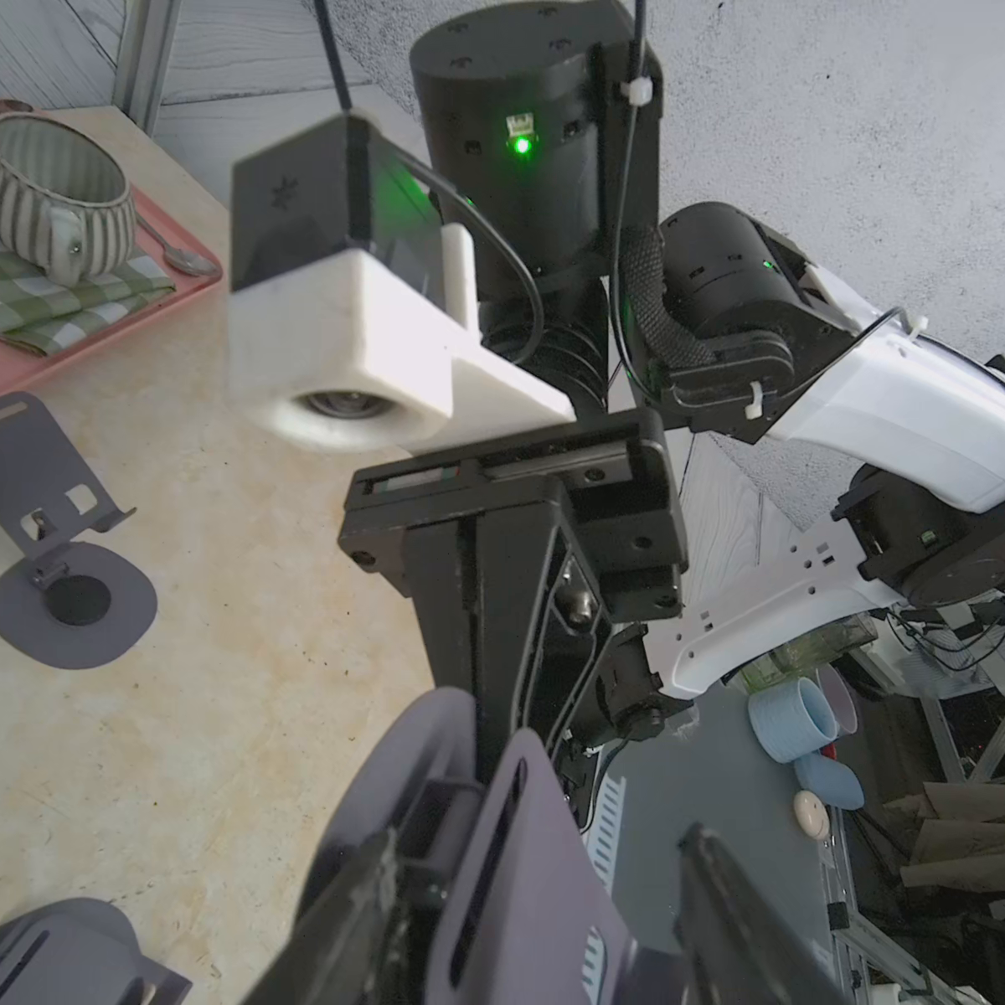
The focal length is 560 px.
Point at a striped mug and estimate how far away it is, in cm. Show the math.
Position in the image: (53, 197)
Edges: (13, 251), (94, 142)
Apparent size = sqrt((94 - 13)**2 + (251 - 142)**2) = 136 px
True size ~ 10.5 cm
Depth = focal length * true size / apparent size = 560 * 10.5 / 136 = 43.2 cm
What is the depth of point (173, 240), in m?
0.562
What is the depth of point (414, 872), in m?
0.089
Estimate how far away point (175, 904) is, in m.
0.332
